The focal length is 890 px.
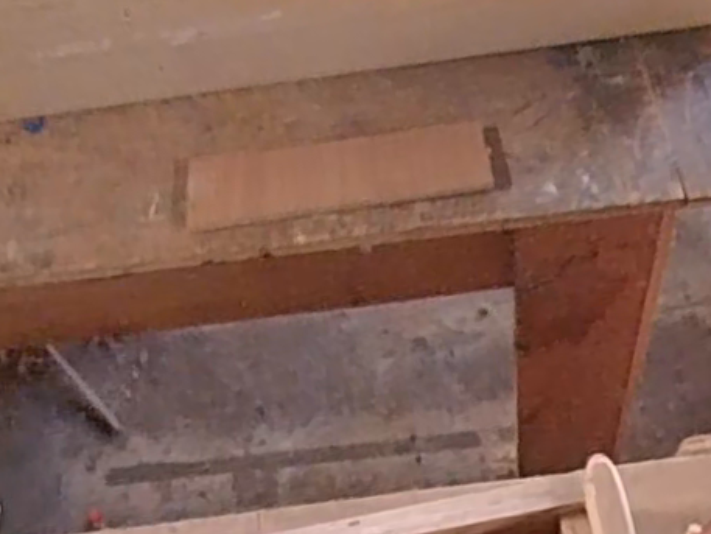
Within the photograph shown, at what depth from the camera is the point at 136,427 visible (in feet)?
4.766

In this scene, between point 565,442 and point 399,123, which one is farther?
point 565,442

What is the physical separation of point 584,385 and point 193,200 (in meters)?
0.569

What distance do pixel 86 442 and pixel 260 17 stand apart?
32.96 inches

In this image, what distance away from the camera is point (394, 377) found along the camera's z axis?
145.6cm

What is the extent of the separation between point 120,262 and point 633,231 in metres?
0.493

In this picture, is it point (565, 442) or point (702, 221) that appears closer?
point (565, 442)

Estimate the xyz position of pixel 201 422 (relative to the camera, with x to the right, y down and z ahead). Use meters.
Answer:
(-0.245, 0.248, 1.457)

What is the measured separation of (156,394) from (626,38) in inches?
37.62

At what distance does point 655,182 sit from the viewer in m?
0.772

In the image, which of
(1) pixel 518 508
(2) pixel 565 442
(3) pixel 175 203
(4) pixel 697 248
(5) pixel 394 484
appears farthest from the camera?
(4) pixel 697 248

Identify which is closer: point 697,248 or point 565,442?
point 565,442

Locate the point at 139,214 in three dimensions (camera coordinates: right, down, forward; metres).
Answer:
(-0.191, -0.047, 0.802)

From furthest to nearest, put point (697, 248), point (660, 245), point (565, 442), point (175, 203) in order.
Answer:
point (697, 248)
point (565, 442)
point (660, 245)
point (175, 203)

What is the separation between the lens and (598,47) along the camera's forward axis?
34.18 inches

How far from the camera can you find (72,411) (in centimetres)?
144.6

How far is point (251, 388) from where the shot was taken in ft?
4.880

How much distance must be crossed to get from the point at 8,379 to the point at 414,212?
928 mm

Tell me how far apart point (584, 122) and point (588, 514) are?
41.7 centimetres

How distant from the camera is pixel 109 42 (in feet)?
2.755

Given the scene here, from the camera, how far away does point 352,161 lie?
0.813 metres

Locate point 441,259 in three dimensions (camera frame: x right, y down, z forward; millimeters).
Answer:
(89, -8, 922)

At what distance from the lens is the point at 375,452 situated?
1394mm
